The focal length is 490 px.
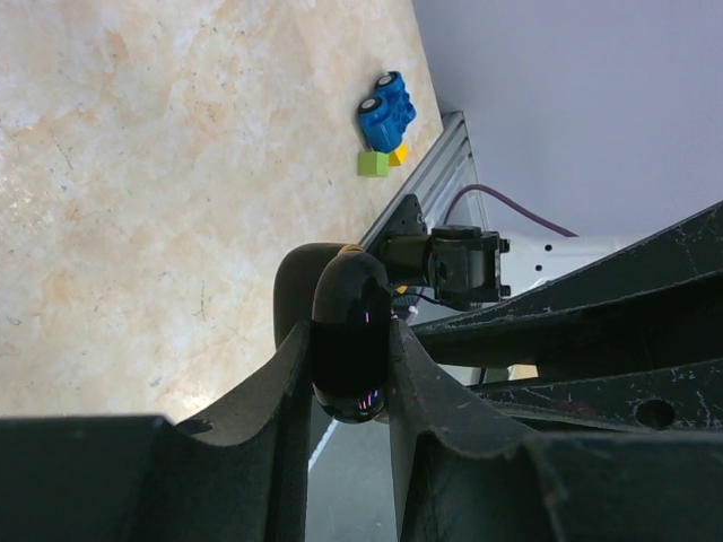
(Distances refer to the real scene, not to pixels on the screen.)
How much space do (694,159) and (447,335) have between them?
679 millimetres

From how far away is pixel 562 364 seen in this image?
15.7cm

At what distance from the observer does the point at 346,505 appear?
1.842 ft

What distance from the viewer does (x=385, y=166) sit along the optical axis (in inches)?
21.80

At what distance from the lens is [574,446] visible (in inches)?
1.32

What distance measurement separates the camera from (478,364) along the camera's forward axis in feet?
0.537

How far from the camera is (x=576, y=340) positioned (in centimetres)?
15.6

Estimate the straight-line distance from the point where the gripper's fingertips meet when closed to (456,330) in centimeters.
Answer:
3.6

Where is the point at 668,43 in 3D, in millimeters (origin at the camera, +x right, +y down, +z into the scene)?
(367, -273, 586)

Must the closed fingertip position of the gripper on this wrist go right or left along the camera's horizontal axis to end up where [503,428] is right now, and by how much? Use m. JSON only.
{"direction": "right", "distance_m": 0.024}

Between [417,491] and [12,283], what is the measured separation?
0.938ft

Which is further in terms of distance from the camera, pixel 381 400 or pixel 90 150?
pixel 90 150

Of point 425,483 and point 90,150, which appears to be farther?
point 90,150

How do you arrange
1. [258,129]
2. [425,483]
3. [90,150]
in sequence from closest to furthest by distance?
[425,483] → [90,150] → [258,129]

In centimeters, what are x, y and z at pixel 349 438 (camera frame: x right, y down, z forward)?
(-1.4, 19.3, 56.0)

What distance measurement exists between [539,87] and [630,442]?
2.455ft

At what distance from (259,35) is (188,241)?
7.52 inches

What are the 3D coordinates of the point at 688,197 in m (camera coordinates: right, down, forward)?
(0.469, -0.106, 0.703)

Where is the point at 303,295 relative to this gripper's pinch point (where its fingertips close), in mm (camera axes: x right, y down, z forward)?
(-16, -11, 9)

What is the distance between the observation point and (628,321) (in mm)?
150

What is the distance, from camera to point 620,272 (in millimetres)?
152

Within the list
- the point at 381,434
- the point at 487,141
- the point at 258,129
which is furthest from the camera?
the point at 487,141

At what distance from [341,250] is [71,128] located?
0.232 m

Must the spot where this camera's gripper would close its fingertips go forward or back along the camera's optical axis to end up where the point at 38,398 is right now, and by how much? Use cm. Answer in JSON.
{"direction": "forward", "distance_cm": 13.7}

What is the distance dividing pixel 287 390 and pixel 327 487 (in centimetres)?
48.5

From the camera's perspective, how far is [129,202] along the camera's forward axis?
0.328 meters

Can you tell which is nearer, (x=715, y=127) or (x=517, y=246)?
(x=517, y=246)
